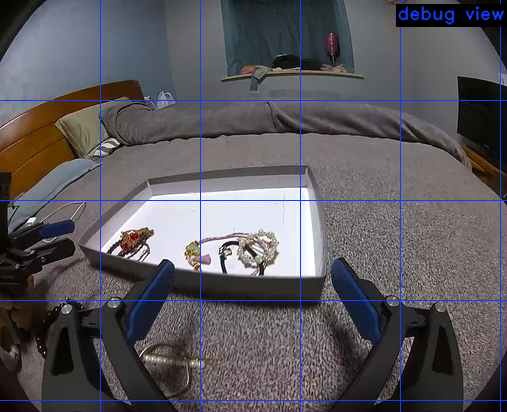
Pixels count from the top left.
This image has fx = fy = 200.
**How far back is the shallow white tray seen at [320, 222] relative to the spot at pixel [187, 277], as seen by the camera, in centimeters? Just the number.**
3.9

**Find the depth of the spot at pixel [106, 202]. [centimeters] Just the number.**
36.7

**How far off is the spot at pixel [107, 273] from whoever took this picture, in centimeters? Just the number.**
18.2

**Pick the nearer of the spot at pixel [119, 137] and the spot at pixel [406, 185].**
spot at pixel [406, 185]

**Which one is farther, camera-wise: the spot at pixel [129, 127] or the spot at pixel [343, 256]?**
spot at pixel [129, 127]

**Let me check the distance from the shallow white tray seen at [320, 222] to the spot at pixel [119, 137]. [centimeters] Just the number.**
123.7

